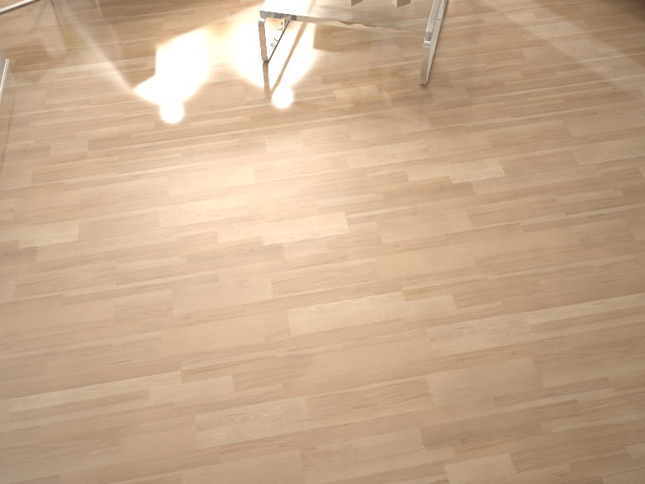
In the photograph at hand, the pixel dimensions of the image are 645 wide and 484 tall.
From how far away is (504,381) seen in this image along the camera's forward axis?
82.8 inches

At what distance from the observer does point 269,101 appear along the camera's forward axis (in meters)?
2.83

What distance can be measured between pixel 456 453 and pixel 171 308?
922 millimetres

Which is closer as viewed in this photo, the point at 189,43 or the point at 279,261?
the point at 279,261

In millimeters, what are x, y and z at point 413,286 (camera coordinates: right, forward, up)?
(284, 2295, -134)

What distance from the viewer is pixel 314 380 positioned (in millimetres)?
2115

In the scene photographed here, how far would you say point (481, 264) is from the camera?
2.34m

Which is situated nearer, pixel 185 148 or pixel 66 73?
pixel 185 148

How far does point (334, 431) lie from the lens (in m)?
2.03

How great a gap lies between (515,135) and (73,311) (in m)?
1.67

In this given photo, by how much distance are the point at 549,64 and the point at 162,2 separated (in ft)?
5.85

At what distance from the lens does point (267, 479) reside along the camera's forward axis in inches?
77.0

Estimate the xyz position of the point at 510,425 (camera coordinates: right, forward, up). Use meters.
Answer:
(0.50, 2.03, -0.48)

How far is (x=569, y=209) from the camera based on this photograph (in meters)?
2.47

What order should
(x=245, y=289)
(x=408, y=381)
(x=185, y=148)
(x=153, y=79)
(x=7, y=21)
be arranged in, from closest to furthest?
(x=408, y=381)
(x=245, y=289)
(x=185, y=148)
(x=153, y=79)
(x=7, y=21)

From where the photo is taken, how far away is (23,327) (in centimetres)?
223

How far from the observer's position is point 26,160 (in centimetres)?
266

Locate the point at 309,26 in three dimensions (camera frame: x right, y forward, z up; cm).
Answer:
(-6, 313, 96)

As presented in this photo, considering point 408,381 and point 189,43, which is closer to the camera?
point 408,381

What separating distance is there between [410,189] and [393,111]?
1.35ft

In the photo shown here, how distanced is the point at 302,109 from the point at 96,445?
1416 mm

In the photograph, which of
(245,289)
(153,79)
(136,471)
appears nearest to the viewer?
(136,471)

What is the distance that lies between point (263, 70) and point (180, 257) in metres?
0.98
